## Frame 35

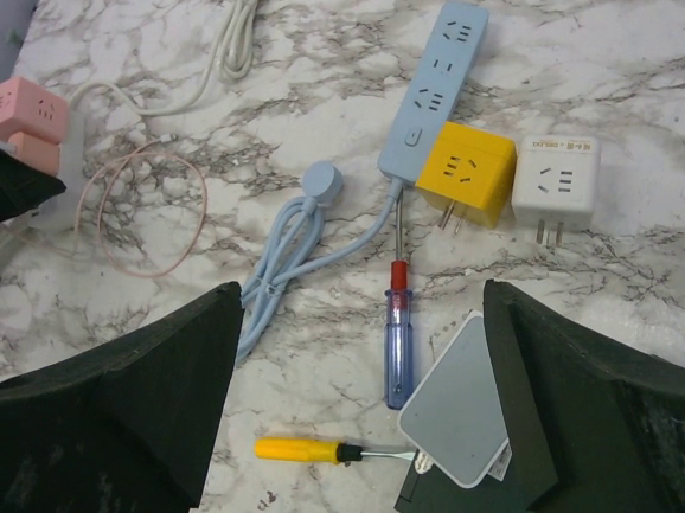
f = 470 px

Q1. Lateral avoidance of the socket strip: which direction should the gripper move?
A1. left

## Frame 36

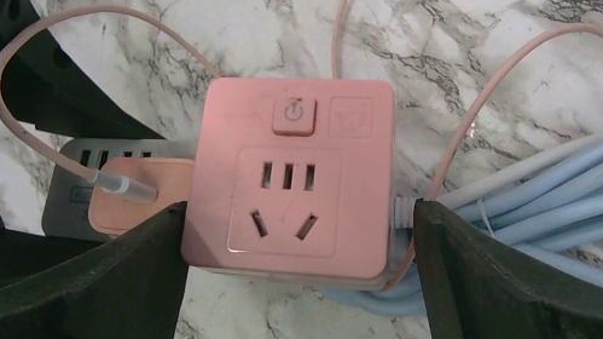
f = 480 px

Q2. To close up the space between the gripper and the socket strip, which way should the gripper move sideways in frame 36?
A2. left

